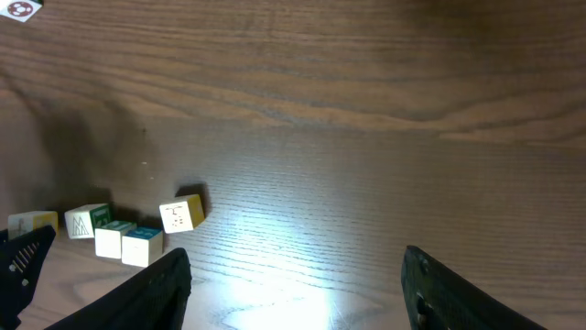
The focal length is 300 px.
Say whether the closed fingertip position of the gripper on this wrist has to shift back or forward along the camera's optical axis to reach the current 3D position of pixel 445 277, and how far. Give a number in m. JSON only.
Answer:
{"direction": "back", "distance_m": 0.023}

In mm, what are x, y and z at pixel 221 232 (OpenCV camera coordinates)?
(-75, 74, 322)

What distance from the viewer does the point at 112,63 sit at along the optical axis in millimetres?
314

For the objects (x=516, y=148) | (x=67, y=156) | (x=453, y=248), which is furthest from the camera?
(x=67, y=156)

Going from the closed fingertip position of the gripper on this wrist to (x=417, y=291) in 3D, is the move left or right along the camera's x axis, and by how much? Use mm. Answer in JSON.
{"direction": "right", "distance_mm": 36}

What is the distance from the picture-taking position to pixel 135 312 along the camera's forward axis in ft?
0.209

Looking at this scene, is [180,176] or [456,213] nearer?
[456,213]

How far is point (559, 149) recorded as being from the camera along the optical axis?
0.264 m

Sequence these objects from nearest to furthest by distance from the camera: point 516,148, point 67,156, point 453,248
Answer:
point 516,148 < point 453,248 < point 67,156

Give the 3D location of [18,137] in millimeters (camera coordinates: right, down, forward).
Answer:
(-316, -30, 343)

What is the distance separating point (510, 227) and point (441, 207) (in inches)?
2.58

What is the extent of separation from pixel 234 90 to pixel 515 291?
0.339 meters

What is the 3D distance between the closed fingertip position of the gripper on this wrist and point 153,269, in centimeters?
4.0

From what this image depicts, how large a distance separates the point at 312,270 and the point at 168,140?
0.678 ft

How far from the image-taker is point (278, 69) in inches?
11.45

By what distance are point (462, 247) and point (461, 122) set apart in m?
0.122

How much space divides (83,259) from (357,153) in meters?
0.343

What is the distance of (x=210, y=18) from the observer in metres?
0.294

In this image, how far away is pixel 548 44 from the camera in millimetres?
255

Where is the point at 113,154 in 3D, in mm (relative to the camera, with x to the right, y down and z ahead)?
(-197, -10, 328)

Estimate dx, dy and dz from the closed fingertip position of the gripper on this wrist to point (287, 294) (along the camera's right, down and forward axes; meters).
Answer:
(-0.002, 0.107, 0.226)

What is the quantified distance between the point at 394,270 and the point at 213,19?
12.21 inches

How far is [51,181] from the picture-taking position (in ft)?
1.128

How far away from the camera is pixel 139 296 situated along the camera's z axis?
2.58 inches

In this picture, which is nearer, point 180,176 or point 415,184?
point 415,184

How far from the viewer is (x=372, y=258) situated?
11.90 inches

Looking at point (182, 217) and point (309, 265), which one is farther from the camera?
point (309, 265)
